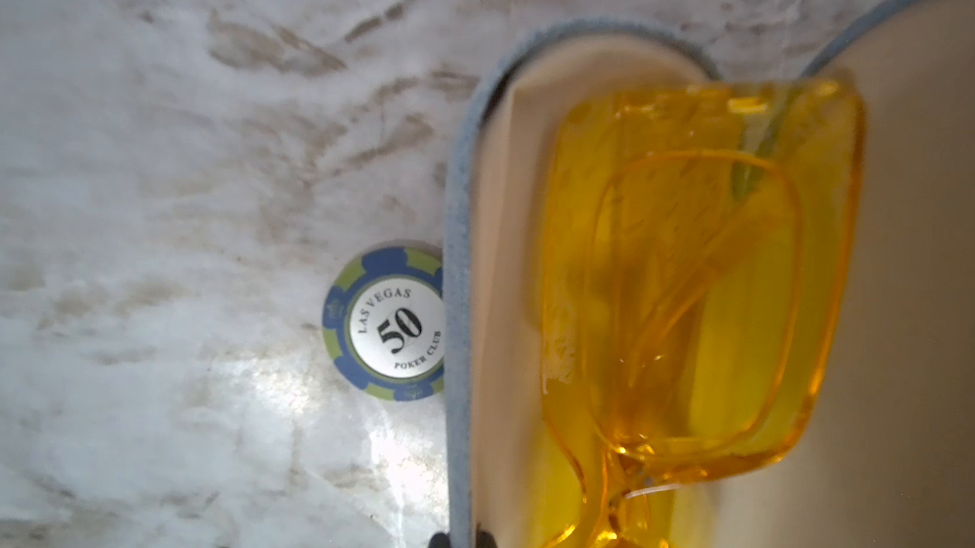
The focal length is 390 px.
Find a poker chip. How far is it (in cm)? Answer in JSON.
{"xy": [384, 309], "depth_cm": 10.5}
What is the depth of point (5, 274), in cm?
9.8
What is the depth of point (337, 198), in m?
0.097
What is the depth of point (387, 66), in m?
0.089
